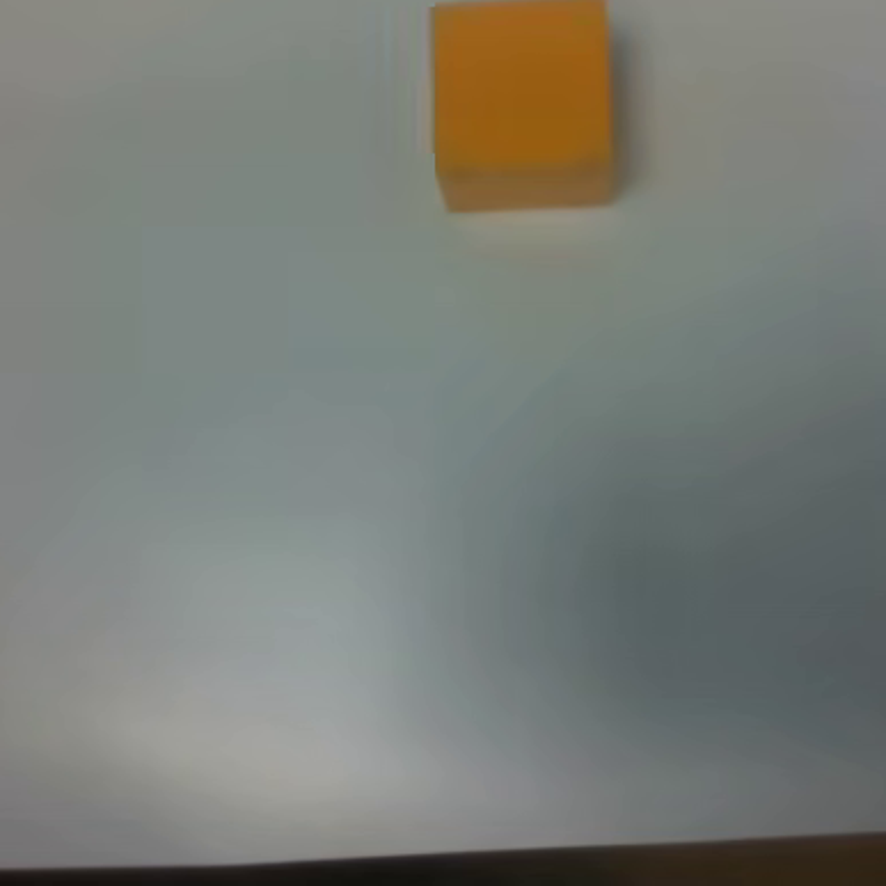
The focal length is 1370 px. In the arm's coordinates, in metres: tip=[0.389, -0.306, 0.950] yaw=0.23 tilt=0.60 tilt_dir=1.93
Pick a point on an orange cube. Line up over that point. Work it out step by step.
Orange cube: at (520, 99)
Where the gripper would land: (527, 653)
Error right in the picture ≈ 0.002 m
Error up in the picture ≈ 0.121 m
Picture right, in the arm's axes = (cos(yaw), sin(yaw)) = (cos(0.23), sin(0.23)) = (0.974, 0.228)
Picture up, in the arm's axes = (-sin(yaw), cos(yaw)) = (-0.228, 0.974)
Move = error right × picture right + error up × picture up = 0.002 × (0.974, 0.228) + 0.121 × (-0.228, 0.974) = (-0.026, 0.118) m
New position = tip + move = (0.389, -0.306) + (-0.026, 0.118) = (0.363, -0.188) m
Length of the move = √((-0.026)² + 0.118²) = 0.121 m
Already lined up (within 0.02 m)? 0.121 ≥ 0.02, so no
